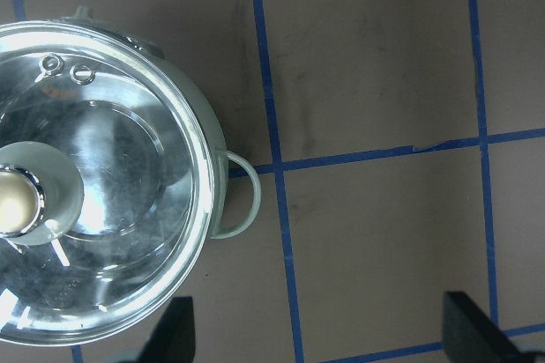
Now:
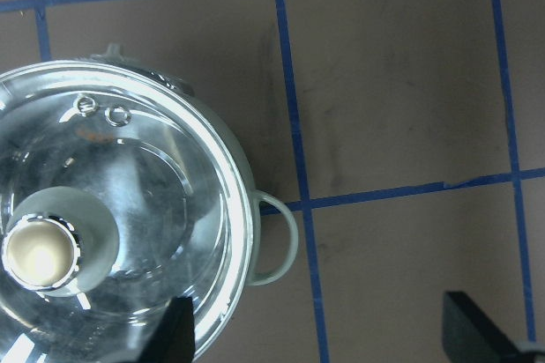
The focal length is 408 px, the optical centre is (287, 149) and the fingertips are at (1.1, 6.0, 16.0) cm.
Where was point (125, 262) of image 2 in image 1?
[99, 219]
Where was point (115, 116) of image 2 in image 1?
[80, 75]
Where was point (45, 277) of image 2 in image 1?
[12, 225]
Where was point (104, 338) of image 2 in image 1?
[75, 290]
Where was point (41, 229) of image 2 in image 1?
[7, 180]
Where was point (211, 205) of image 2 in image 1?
[178, 164]
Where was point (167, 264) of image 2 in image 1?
[140, 223]
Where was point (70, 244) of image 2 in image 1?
[34, 195]
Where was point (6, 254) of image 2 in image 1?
out of view
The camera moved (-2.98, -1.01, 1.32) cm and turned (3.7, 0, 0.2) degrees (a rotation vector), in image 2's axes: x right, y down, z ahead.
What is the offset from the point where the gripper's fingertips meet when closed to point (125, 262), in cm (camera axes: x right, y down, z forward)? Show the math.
Match in image 1: (99, 219)
Lens distortion: small
Without the rotation = (99, 219) rotated by (-3.7, 0, -0.2) degrees = (97, 247)
Parallax in x = 97 − 125 = -28 px
Pixels from centre = 97 − 287 = -190 px
Depth = (focal length × move right − pixels from centre × move ahead) / parallax = (408 × (-2.98) − (-190) × 1.32) / (-28) = (-1215.84 − (-250.8)) / (-28) = -965.04 / (-28) = 34.5 cm
Right of the camera = (x − centre x) × depth / focal length = (125 − 287) × 34.5 / 408 = -13.7 cm
Down from the camera = (y − centre y) × depth / focal length = (262 − 149) × 34.5 / 408 = 9.6 cm
From the fingertips = (right, down, depth) − fingertips = (-13.7, 9.6, 34.5) − (1.1, 6.0, 16.0) = (-14.8, 3.6, 18.5) cm
Between the fingers? no
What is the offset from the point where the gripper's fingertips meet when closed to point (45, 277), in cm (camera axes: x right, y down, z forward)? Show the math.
Match in image 1: (12, 225)
Lens distortion: small
Without the rotation = (12, 225) rotated by (-3.7, 0, -0.2) degrees = (8, 254)
Parallax in x = 8 − 45 = -37 px
Pixels from centre = 8 − 287 = -279 px
Depth = (focal length × move right − pixels from centre × move ahead) / parallax = (408 × (-2.98) − (-279) × 1.32) / (-37) = (-1215.84 − (-368.28)) / (-37) = -847.56 / (-37) = 22.9 cm
Right of the camera = (x − centre x) × depth / focal length = (45 − 287) × 22.9 / 408 = -13.6 cm
Down from the camera = (y − centre y) × depth / focal length = (277 − 149) × 22.9 / 408 = 7.2 cm
From the fingertips = (right, down, depth) − fingertips = (-13.6, 7.2, 22.9) − (1.1, 6.0, 16.0) = (-14.7, 1.2, 6.9) cm
Between the fingers? no
